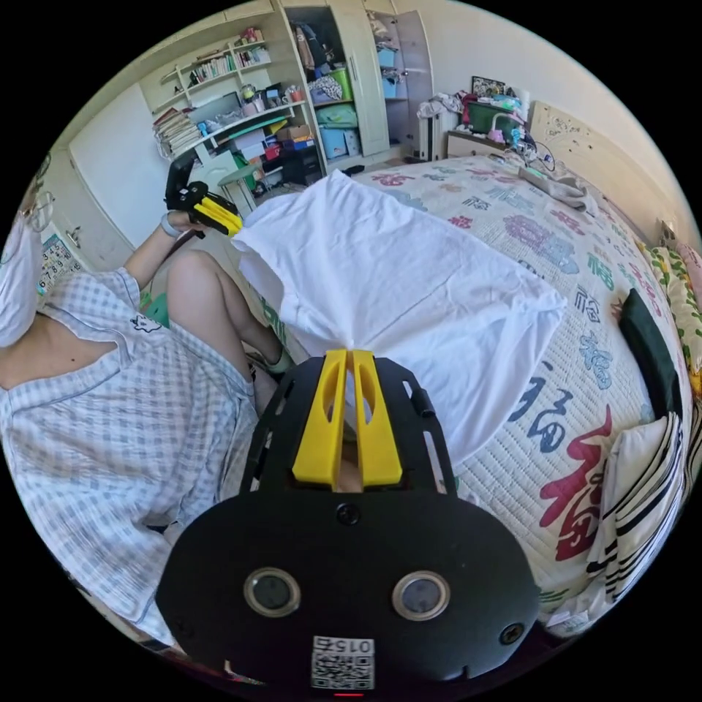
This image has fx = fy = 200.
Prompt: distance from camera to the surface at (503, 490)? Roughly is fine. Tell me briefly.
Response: The surface at (503, 490) has a depth from the camera of 15 centimetres.

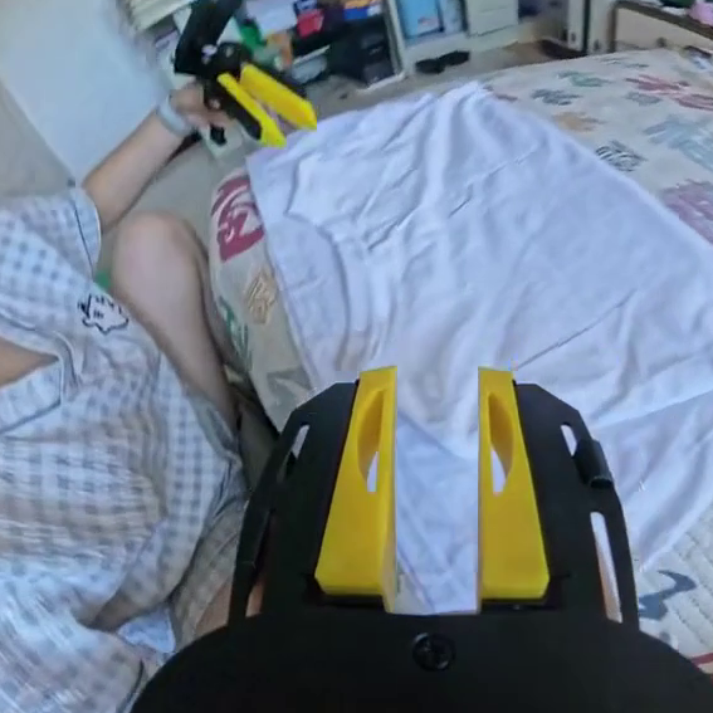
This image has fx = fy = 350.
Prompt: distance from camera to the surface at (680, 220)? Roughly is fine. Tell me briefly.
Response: The surface at (680, 220) has a depth from the camera of 24 centimetres.

